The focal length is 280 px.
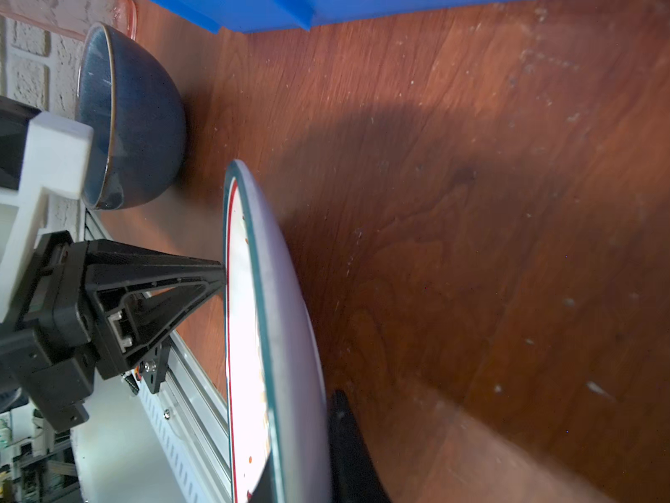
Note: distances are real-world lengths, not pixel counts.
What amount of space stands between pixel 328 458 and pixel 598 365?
0.299 feet

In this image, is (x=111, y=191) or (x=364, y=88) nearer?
(x=364, y=88)

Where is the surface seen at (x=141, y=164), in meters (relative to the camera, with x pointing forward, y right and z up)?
(0.213, -0.153, 0.065)

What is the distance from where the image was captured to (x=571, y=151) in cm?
9.7

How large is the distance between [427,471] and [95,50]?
0.376 meters

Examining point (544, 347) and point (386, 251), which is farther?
point (386, 251)

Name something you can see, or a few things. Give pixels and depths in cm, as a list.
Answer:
- dark blue bowl [135, 122]: 19.7 cm
- orange-sunburst plate [274, 304]: 6.7 cm

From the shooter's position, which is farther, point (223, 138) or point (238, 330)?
point (223, 138)

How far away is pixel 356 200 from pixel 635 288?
0.103m

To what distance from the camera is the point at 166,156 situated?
23.0cm

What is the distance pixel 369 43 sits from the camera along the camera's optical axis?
0.138 metres

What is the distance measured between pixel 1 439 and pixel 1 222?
1311 mm

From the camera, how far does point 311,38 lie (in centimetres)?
16.0

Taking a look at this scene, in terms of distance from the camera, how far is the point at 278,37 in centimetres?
17.7

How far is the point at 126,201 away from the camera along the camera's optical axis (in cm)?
22.8

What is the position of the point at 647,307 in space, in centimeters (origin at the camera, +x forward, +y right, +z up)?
(8.9, 9.1, -1.5)

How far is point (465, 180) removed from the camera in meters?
0.116

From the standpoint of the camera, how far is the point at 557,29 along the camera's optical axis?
0.097 metres
